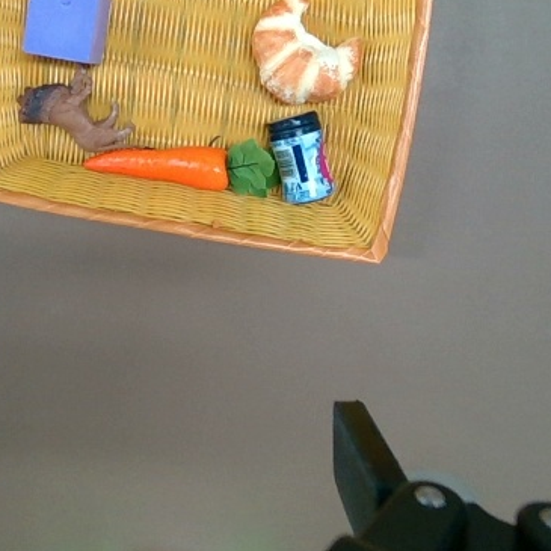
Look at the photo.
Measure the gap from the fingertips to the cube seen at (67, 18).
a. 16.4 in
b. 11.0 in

a.

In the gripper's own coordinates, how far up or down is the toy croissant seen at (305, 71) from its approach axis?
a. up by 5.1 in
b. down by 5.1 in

a.

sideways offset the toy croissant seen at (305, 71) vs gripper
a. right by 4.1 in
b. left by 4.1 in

a.

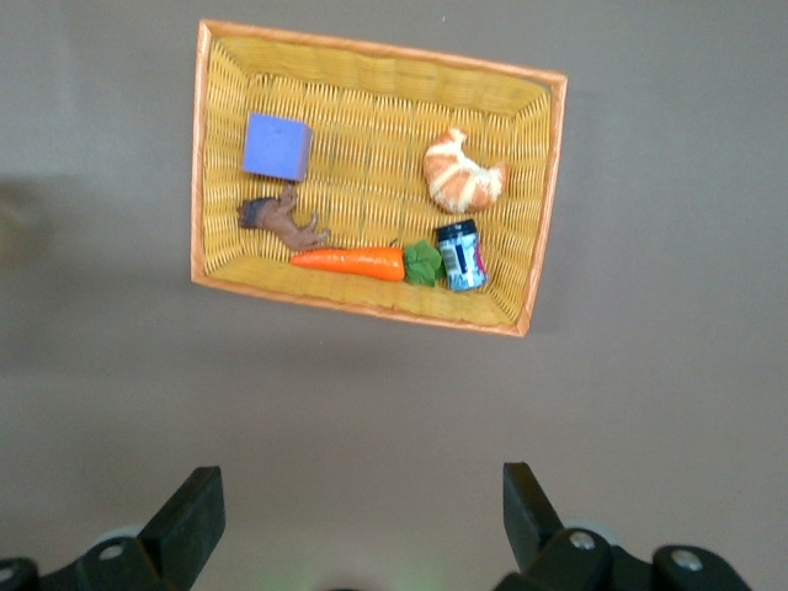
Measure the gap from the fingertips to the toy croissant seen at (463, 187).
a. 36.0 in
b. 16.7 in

b.

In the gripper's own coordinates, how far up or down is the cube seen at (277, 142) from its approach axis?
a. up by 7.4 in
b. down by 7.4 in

a.

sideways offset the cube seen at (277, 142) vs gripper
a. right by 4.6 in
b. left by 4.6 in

b.

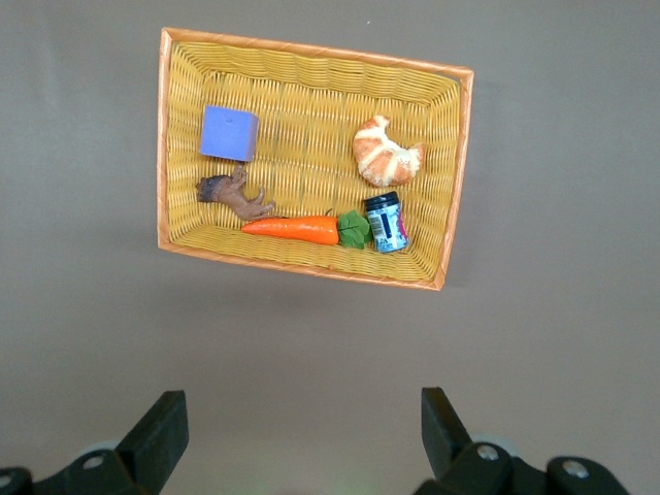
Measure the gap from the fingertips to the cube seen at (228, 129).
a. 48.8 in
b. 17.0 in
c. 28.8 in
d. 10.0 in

b.

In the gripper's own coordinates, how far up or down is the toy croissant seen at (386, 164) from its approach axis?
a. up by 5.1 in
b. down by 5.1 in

a.

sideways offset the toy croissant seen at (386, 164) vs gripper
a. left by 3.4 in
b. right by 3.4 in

b.

